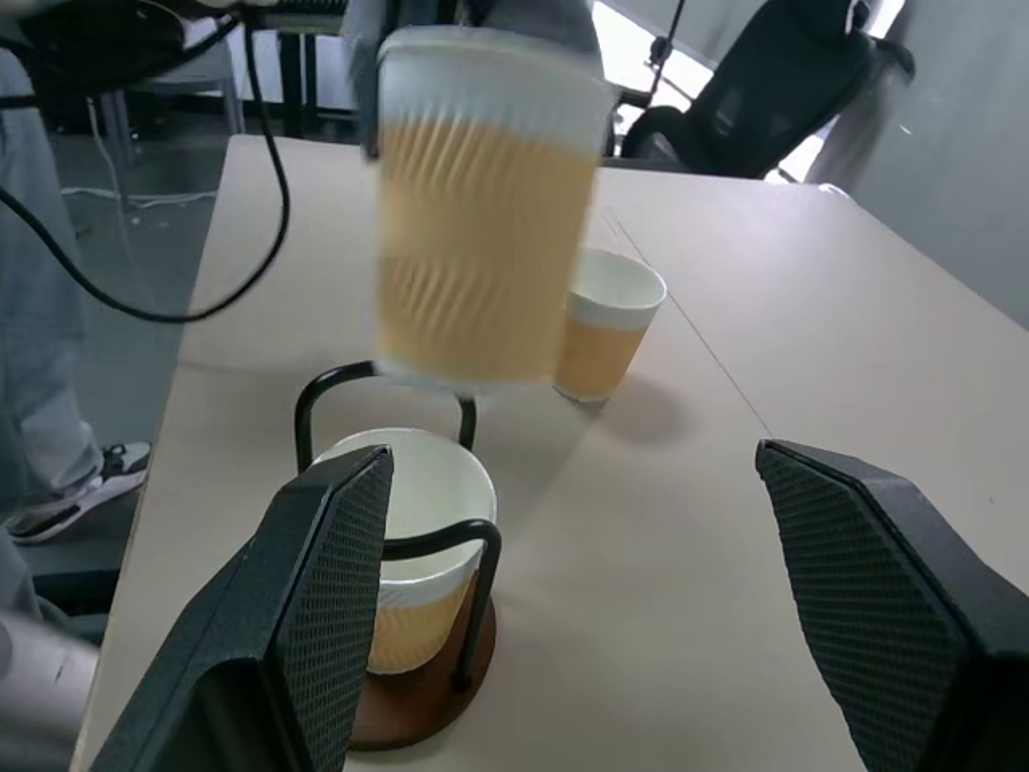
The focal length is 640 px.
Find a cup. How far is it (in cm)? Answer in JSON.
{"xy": [616, 285], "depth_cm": 43.3}
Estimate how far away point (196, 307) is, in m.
0.43
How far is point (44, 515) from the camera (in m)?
1.04
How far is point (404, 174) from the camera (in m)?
0.17
